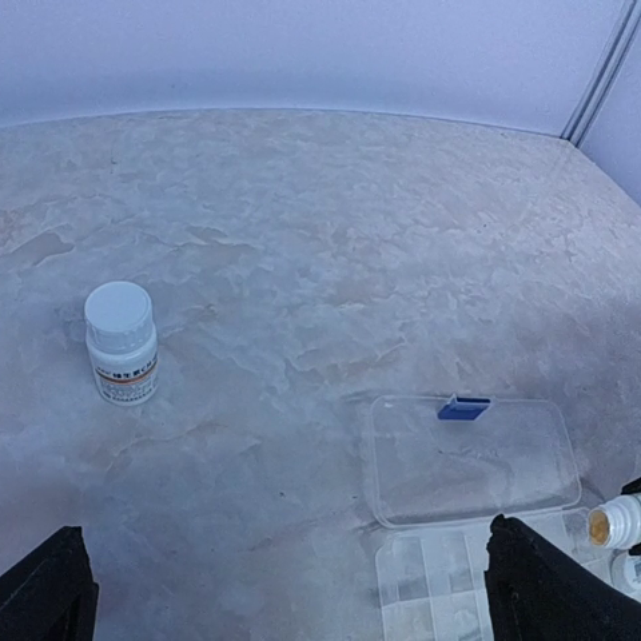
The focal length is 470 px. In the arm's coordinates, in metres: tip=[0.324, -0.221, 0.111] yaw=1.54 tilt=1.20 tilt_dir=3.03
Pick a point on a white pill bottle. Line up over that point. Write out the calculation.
White pill bottle: at (119, 321)
Spot straight below the gripper: (239, 611)
Offset right in the picture ≈ -0.060 m
Offset up in the picture ≈ 0.100 m
Picture right, in the arm's axes = (cos(yaw), sin(yaw)) = (cos(1.54), sin(1.54)) = (0.031, 1.000)
Picture up, in the arm's axes = (-sin(yaw), cos(yaw)) = (-1.000, 0.031)
Move = offset right × picture right + offset up × picture up = -0.060 × (0.031, 1.000) + 0.100 × (-1.000, 0.031) = (-0.102, -0.057) m
Goal = tip + move = (0.324, -0.221) + (-0.102, -0.057) = (0.222, -0.278) m
Length of the move = √((-0.102)² + (-0.057)²) = 0.117 m
Lined up before moving (within 0.02 m)? 0.117 ≥ 0.02, so no
